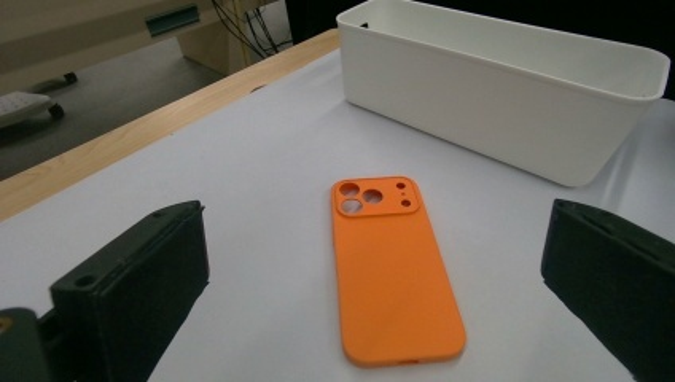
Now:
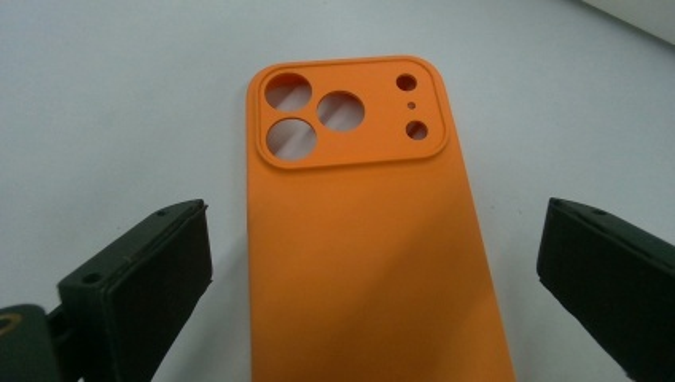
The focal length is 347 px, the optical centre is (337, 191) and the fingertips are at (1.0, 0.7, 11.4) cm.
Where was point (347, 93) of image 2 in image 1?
[375, 190]
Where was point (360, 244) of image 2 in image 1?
[384, 245]
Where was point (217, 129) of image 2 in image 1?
[316, 206]
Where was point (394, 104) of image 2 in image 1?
[395, 193]
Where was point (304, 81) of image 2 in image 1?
[356, 186]
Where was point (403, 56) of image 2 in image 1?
[398, 176]
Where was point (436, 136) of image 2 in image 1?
[414, 204]
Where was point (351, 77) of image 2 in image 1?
[376, 183]
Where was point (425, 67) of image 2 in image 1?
[409, 180]
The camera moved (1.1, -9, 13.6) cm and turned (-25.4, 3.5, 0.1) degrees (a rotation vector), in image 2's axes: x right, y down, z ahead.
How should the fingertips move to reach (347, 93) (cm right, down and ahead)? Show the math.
Match in image 1: (375, 190)
Lens distortion: small
Corrected for the turn = (375, 190) rotated by (25.4, -3.5, -0.1) degrees = (356, 25)
Shift in y = 25 - 93 = -68 px
Pixels from centre = 25 - 191 = -166 px
Depth = (focal length * move down - pixels from centre * move ahead) / shift = (347 * (-9) - (-166) * 13.6) / (-68) = (-3123 - (-2257.6)) / (-68) = -865.4 / (-68) = 12.7 cm
Right of the camera = (x - centre x) * depth / focal length = (347 - 337) * 12.7 / 347 = 0.4 cm
Down from the camera = (y - centre y) * depth / focal length = (93 - 191) * 12.7 / 347 = -3.6 cm
From the fingertips = (right, down, depth) - fingertips = (0.4, -3.6, 12.7) - (1.0, 0.7, 11.4) = (-0.6, -4.3, 1.3) cm
Is that point where the fingertips would close? no
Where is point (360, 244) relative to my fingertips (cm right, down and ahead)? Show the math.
Match in image 1: (384, 245)
Lens distortion: small
Corrected for the turn = (384, 245) rotated by (25.4, -3.5, -0.1) degrees = (363, 88)
Shift in y = 88 - 244 = -156 px
Pixels from centre = 88 - 191 = -103 px
Depth = (focal length * move down - pixels from centre * move ahead) / shift = (347 * (-9) - (-103) * 13.6) / (-156) = (-3123 - (-1400.8)) / (-156) = -1722.2 / (-156) = 11.0 cm
Right of the camera = (x - centre x) * depth / focal length = (360 - 337) * 11.0 / 347 = 0.7 cm
Down from the camera = (y - centre y) * depth / focal length = (244 - 191) * 11.0 / 347 = 1.7 cm
From the fingertips = (right, down, depth) - fingertips = (0.7, 1.7, 11.0) - (1.0, 0.7, 11.4) = (-0.3, 1.0, -0.4) cm
Is that point where the fingertips would close? yes
